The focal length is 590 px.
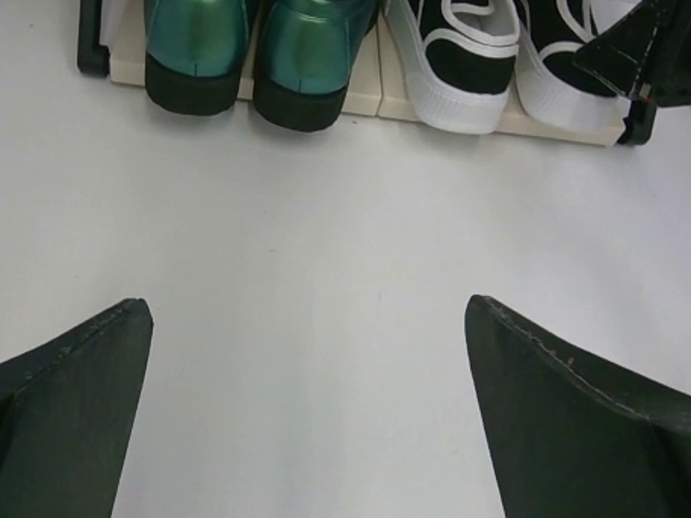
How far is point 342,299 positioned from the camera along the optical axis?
1.405ft

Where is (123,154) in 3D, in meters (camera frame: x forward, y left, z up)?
(0.447, 0.173, 0.081)

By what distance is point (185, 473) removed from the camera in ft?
1.141

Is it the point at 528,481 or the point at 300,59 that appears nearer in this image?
the point at 528,481

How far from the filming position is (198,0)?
1.206ft

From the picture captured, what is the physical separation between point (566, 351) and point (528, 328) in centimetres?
1.2

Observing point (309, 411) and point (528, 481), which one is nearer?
point (528, 481)

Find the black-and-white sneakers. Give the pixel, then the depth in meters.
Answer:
(493,17), 0.476 meters

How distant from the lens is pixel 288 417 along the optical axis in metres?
0.378

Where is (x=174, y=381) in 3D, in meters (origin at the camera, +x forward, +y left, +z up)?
(0.373, 0.109, -0.078)

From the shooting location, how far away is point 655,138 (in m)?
0.593

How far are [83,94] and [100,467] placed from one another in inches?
16.89

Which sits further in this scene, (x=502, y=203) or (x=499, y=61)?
(x=502, y=203)

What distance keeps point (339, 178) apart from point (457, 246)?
10.9 cm

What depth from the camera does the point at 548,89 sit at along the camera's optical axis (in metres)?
0.490

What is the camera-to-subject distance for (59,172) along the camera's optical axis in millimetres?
427

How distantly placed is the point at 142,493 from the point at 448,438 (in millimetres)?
194

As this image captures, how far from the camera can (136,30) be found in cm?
47.1
